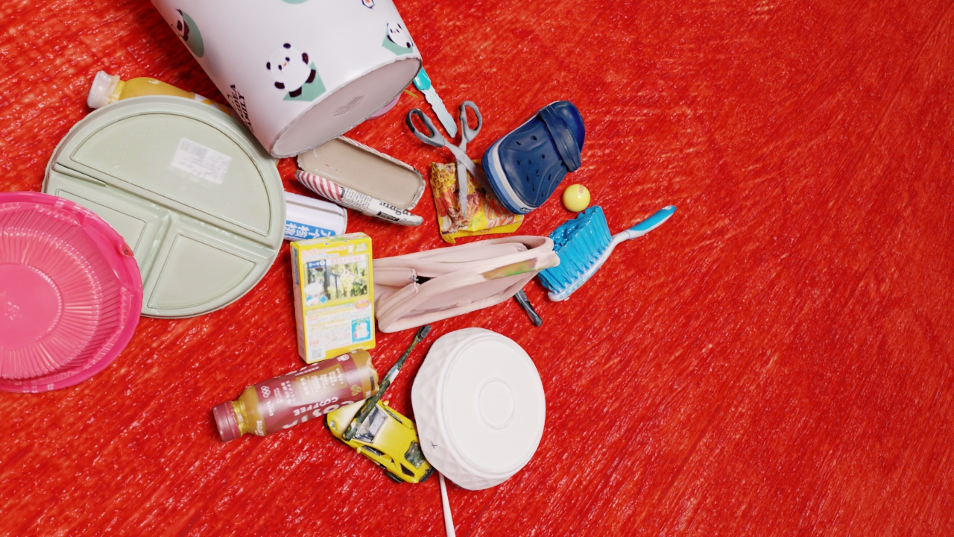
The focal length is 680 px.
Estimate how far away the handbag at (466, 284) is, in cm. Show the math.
Endpoints: (373, 296), (559, 263)
True size ~ 21.7 cm
Size in pixels = sqrt((559 - 373)**2 + (296 - 263)**2) = 189 px
Distance = focal length * true size / size in pixels = 680 * 21.7 / 189 = 78.1 cm
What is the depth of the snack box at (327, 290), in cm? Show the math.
Endpoints: (328, 237), (336, 356)
True size ~ 13.6 cm
Size in pixels = sqrt((336 - 328)**2 + (356 - 237)**2) = 119 px
Distance = focal length * true size / size in pixels = 680 * 13.6 / 119 = 77.7 cm
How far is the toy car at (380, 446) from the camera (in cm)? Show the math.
Endpoints: (337, 408), (430, 476)
True size ~ 13.8 cm
Size in pixels = sqrt((430 - 337)**2 + (476 - 408)**2) = 115 px
Distance = focal length * true size / size in pixels = 680 * 13.8 / 115 = 81.6 cm
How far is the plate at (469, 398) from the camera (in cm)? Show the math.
Endpoints: (476, 327), (476, 489)
True size ~ 20.7 cm
Size in pixels = 489 - 327 = 162 px
Distance = focal length * true size / size in pixels = 680 * 20.7 / 162 = 86.9 cm
